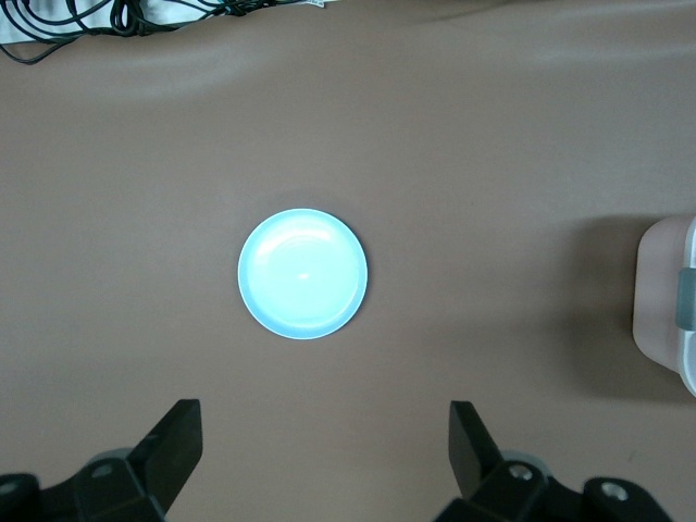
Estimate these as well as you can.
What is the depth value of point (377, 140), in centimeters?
59.9 cm
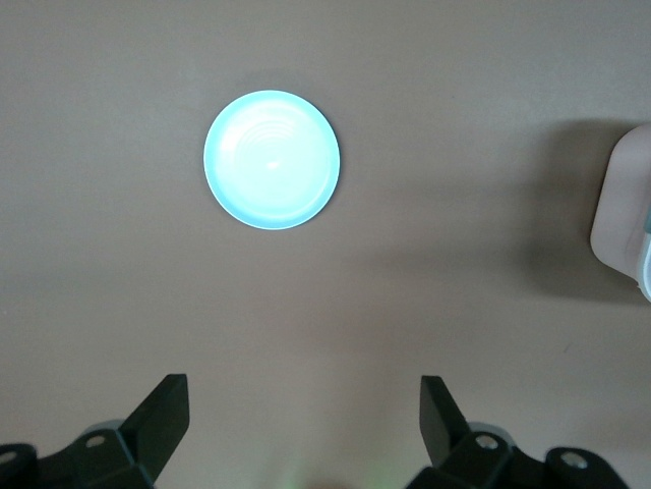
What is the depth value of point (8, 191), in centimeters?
57.0 cm
